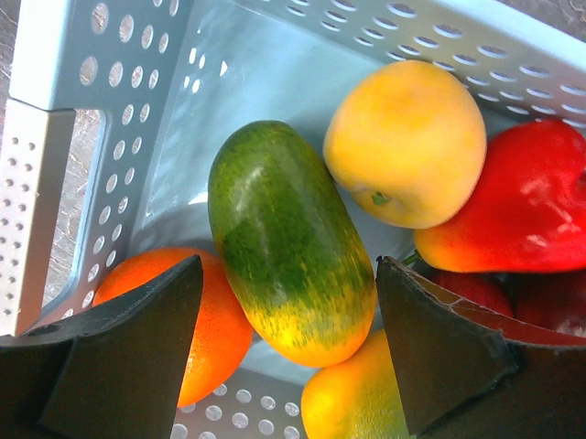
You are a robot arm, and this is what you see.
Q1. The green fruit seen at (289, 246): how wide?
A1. 0.057m

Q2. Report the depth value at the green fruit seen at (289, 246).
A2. 0.135m

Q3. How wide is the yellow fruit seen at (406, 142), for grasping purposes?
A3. 0.058m

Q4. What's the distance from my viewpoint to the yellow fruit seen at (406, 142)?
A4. 0.125m

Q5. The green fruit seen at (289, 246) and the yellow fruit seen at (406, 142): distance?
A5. 0.056m

